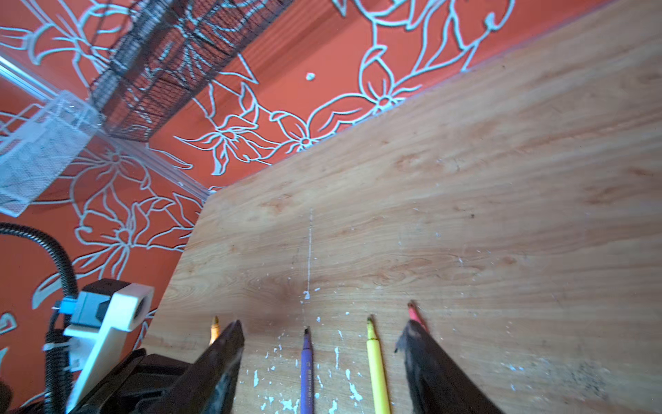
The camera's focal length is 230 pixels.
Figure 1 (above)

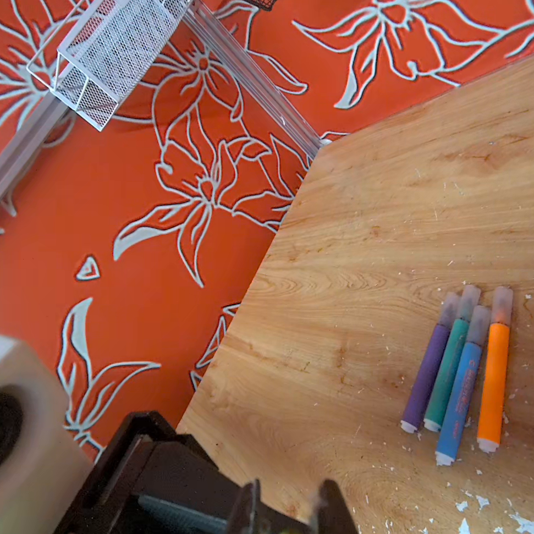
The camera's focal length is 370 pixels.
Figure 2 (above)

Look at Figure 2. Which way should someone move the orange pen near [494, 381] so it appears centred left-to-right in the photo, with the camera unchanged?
left
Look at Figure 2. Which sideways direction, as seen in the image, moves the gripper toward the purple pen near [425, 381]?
right
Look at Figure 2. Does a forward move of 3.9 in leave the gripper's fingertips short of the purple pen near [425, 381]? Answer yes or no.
yes
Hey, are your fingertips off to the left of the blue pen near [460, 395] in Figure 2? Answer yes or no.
yes
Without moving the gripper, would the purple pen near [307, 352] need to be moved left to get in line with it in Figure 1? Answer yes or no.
no
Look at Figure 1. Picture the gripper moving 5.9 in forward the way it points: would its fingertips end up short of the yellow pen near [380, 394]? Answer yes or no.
no
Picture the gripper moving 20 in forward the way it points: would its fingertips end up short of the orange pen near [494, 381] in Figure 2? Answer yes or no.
no
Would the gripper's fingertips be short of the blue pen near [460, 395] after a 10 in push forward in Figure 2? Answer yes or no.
no
